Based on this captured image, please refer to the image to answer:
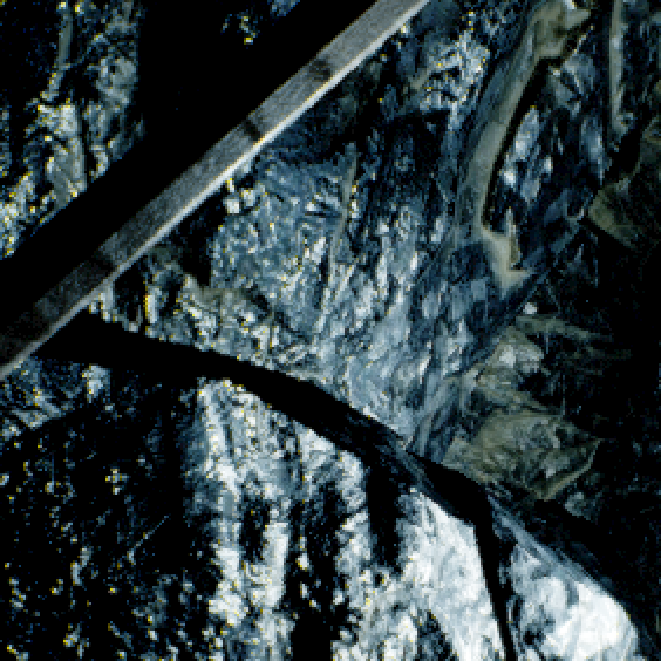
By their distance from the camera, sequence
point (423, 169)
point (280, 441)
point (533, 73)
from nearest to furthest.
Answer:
1. point (280, 441)
2. point (423, 169)
3. point (533, 73)

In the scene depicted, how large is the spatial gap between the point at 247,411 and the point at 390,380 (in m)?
2.17

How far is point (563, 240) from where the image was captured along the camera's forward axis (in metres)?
6.16

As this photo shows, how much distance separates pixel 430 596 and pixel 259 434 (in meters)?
1.21

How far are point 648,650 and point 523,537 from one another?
3.62m

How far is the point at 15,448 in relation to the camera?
2.47 meters

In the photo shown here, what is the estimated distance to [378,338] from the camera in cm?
490

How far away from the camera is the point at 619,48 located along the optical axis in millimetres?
5807

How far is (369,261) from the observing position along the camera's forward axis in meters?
4.65

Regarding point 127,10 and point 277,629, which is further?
point 127,10

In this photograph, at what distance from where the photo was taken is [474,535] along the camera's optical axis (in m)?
3.91

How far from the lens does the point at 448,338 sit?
547 cm

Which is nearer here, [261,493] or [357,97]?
[261,493]

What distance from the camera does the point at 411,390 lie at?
17.2 feet

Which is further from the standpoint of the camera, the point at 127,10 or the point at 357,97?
the point at 357,97

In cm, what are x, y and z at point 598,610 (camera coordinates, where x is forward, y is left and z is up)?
(432, -169, -176)

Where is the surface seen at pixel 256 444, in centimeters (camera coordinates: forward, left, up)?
(304, 27, -46)

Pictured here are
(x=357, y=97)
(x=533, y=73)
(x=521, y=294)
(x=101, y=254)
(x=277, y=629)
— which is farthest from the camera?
(x=521, y=294)

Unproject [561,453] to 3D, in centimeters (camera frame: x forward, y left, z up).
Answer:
(807, -259, -135)

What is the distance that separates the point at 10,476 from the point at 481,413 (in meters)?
5.38

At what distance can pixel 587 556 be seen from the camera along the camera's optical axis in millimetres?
7381

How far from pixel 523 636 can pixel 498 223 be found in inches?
117

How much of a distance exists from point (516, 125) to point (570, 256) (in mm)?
2109
